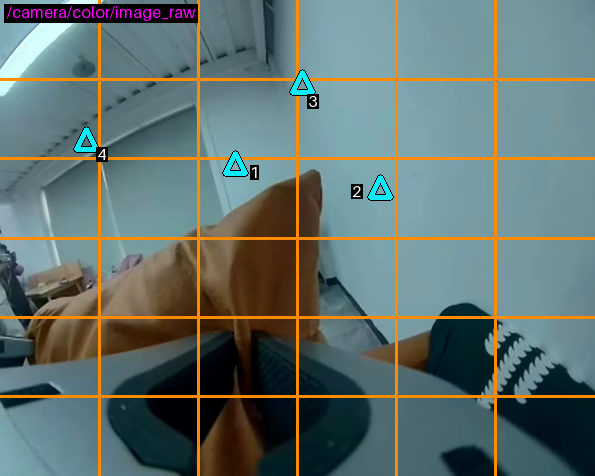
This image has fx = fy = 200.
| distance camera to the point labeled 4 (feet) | 5.7 |
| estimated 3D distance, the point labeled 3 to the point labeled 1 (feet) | 3.7 |
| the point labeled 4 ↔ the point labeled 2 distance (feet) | 12.0 |
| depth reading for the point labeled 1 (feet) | 7.0 |
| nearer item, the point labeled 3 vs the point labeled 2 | point labeled 2 |
